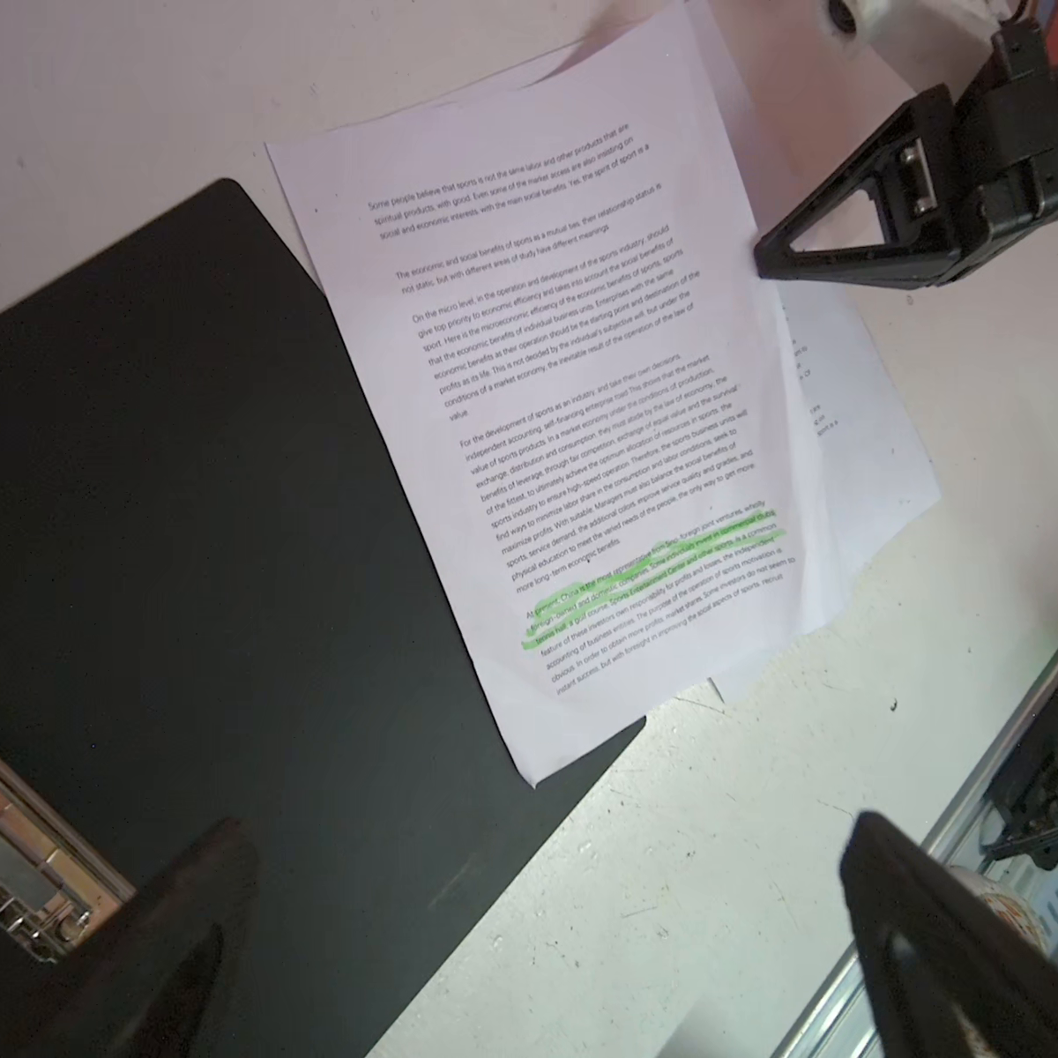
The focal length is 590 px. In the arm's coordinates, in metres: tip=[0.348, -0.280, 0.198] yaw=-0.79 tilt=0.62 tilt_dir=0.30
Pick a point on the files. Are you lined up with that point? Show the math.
Files: pixel (569, 413)
Where the gripper would land, going straight down: (405, 673)
Offset right in the picture ≈ 0.079 m
Offset up in the picture ≈ 0.118 m
Picture right, in the arm's axes = (cos(yaw), sin(yaw)) = (cos(-0.79), sin(-0.79)) = (0.704, -0.710)
Picture up, in the arm's axes = (-sin(yaw), cos(yaw)) = (0.710, 0.704)
Move = offset right × picture right + offset up × picture up = 0.079 × (0.704, -0.710) + 0.118 × (0.710, 0.704) = (0.139, 0.027) m
New position = tip + move = (0.348, -0.280) + (0.139, 0.027) = (0.487, -0.253) m
Distance to move = √(0.139² + 0.027²) = 0.142 m
Lined up (within 0.02 m)? 0.142 ≥ 0.02, so no
